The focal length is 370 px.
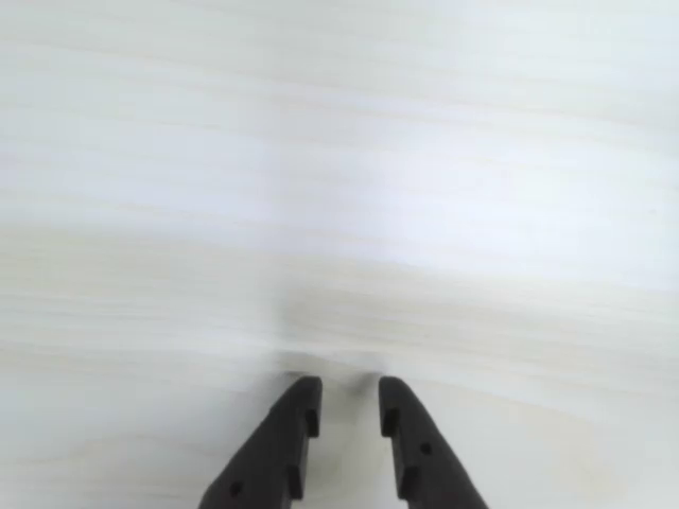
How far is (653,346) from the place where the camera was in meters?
0.13

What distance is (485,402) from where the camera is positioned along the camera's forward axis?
0.437 feet

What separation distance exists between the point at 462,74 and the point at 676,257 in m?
0.10

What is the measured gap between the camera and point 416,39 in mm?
132

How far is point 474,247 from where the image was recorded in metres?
0.13

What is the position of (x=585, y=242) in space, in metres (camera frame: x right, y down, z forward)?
(0.099, -0.013, 0.133)

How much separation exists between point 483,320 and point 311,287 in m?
0.06

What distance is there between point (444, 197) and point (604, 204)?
0.190 feet

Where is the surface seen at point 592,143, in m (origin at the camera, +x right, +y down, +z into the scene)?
(0.102, -0.049, 0.133)

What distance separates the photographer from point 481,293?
0.435ft

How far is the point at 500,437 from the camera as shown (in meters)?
0.13

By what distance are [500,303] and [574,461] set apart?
64mm

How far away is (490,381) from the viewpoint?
133 mm

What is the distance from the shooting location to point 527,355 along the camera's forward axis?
0.13 meters

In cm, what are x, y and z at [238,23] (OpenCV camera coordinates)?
(-2.5, -9.0, 13.1)

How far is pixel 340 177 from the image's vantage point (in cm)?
13.2

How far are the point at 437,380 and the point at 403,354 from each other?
0.01m

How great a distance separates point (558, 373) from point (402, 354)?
0.06 m
